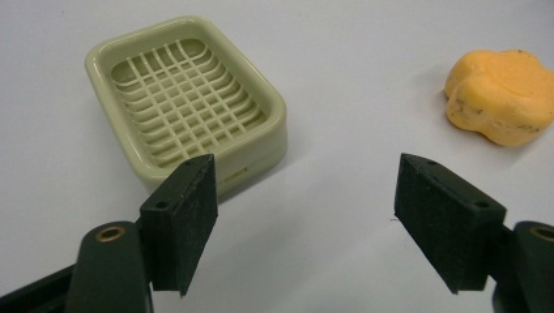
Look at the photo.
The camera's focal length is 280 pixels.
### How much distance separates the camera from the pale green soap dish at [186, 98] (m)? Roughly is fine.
Roughly 0.17 m

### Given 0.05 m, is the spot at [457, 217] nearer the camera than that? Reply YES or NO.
NO

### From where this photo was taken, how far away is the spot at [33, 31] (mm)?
Roughly 236 mm

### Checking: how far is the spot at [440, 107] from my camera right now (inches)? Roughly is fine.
Roughly 8 in

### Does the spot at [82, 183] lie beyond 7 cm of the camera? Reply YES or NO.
YES

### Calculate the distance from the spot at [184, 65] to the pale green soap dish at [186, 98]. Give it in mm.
Roughly 35 mm

